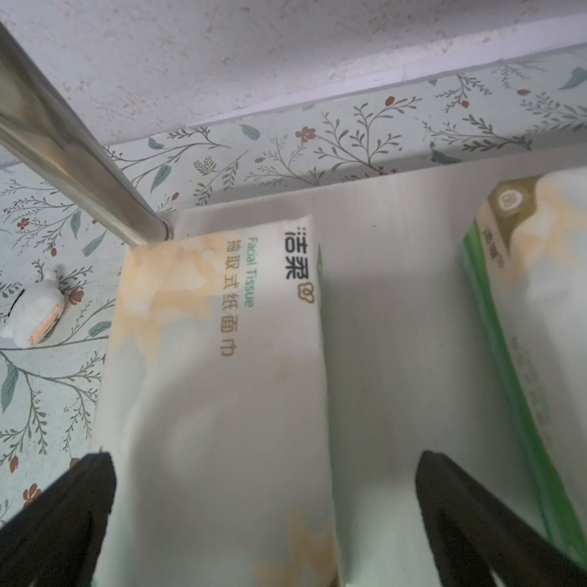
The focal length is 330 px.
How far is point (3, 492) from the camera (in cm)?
25.2
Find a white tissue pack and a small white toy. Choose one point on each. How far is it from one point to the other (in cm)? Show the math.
White tissue pack: pixel (211, 410), depth ≈ 11.0 cm
Small white toy: pixel (35, 312), depth ≈ 28.1 cm
Offset across the image ≈ 17.9 cm
Depth offset = 28.1 − 11.0 = 17.1 cm
Total distance = √(offset across the image² + depth offset²) = √(17.9² + 17.1²) = 24.8 cm
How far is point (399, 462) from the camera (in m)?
0.143
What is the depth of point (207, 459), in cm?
10.4
